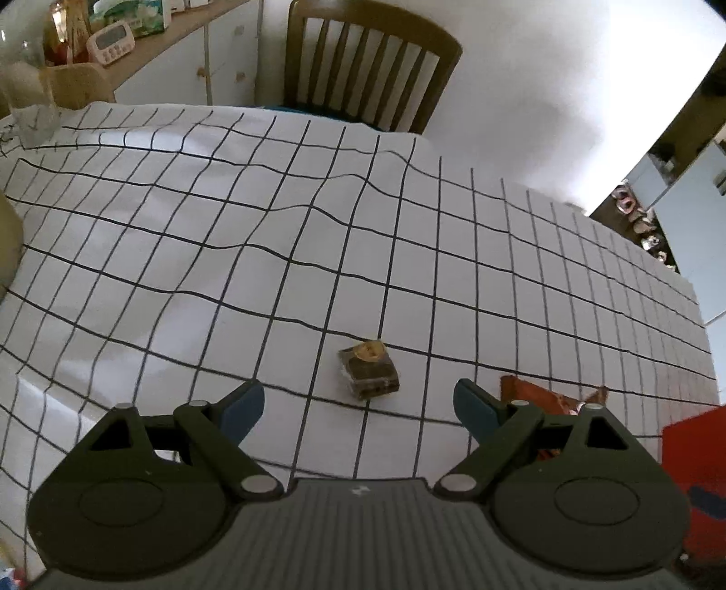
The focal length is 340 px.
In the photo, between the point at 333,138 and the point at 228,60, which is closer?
the point at 333,138

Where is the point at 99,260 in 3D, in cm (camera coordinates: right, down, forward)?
(-20.9, -3.4, 21.3)

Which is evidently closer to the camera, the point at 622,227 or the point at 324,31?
the point at 324,31

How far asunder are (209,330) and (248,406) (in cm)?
11.2

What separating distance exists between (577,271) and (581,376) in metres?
0.125

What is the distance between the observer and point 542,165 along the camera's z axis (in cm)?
96.8

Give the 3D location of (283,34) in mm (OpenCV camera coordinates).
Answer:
(-208, -729, 694)

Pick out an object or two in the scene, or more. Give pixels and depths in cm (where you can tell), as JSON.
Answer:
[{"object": "red box", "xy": [694, 481]}, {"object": "brown bag", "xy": [545, 399]}, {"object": "small dark wrapped snack", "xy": [368, 370], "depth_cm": 19.8}, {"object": "glass", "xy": [31, 122]}]

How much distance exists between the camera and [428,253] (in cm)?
28.1

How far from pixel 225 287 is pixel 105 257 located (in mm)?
114

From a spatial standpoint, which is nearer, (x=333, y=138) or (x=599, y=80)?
(x=333, y=138)

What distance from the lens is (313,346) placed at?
0.225 metres

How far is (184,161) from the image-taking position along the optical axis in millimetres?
271

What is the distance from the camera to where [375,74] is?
2.475 ft

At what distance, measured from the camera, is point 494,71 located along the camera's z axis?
28.53 inches

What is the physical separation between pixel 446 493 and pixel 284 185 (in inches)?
10.82

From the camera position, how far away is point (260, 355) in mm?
213

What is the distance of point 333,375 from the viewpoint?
21.9 cm
